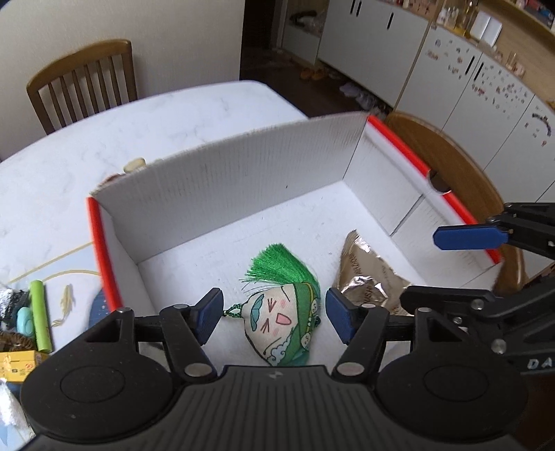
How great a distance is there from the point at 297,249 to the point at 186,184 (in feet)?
0.434

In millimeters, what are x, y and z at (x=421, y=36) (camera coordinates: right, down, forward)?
(985, -1305, 1154)

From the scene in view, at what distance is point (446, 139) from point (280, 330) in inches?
18.97

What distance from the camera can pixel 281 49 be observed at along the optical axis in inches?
92.64

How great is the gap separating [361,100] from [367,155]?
204.3 centimetres

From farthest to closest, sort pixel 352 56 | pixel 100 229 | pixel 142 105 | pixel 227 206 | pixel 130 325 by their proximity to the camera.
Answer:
pixel 352 56 → pixel 142 105 → pixel 227 206 → pixel 100 229 → pixel 130 325

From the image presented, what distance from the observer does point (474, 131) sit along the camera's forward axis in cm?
118.6

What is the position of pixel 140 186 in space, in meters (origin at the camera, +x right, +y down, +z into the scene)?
(-0.100, -0.034, 0.173)

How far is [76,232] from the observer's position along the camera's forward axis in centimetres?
24.7

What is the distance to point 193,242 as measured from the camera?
260mm

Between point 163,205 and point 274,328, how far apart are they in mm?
133

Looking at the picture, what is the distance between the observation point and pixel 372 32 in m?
1.454

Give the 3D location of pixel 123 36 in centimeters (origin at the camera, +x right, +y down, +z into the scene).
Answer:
(-59.9, -77.1, 67.3)

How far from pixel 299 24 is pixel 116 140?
8.822 feet

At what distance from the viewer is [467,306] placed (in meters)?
0.097

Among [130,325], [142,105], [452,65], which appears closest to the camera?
[130,325]

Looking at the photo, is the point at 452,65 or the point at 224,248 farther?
the point at 452,65

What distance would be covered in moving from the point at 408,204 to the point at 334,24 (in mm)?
2315

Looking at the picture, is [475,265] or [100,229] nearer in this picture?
[100,229]

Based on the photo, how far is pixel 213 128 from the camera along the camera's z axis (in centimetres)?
37.0

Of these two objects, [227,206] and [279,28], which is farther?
[279,28]

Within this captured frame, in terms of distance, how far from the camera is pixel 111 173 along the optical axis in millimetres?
301

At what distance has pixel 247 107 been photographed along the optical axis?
1.358ft
